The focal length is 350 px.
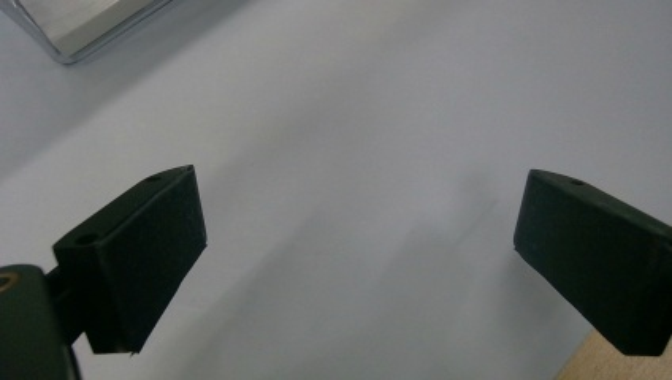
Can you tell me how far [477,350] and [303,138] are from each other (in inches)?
3.95

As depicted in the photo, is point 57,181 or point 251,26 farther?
point 251,26

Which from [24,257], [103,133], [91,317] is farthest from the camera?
[103,133]

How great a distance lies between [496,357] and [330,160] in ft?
0.29

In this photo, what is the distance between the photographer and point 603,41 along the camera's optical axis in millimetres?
149

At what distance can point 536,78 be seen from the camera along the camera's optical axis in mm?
145

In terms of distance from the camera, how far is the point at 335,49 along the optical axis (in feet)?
0.55

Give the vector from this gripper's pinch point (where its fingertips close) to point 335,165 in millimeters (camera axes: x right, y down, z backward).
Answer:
(-10, -12, -27)

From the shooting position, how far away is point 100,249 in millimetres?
61

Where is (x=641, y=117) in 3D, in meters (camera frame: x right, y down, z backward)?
(0.117, -0.028, -0.131)

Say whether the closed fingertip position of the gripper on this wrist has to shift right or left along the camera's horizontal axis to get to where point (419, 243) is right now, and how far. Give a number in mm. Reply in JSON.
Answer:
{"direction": "right", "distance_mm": 19}

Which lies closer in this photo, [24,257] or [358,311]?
[358,311]

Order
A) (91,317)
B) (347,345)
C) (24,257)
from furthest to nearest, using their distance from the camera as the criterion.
(24,257), (347,345), (91,317)

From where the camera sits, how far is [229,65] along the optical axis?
17.1 centimetres

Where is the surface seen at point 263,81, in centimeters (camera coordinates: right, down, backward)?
(-3.4, -5.2, -16.3)

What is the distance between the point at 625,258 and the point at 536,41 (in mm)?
126

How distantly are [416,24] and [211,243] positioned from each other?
0.452ft

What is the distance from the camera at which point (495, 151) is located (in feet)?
0.44

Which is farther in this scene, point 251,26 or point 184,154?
point 251,26

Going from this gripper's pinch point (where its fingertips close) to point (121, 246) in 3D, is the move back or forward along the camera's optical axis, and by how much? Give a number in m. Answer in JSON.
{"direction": "back", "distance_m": 0.046}

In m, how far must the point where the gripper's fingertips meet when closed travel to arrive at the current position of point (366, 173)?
0.03

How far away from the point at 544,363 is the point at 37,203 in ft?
0.67

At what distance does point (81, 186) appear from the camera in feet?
0.49

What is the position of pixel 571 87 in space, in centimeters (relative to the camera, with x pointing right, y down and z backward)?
(9.7, -4.2, -14.1)

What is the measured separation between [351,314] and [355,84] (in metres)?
0.10

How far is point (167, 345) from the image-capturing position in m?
0.12

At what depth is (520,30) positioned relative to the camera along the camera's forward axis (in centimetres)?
15.7
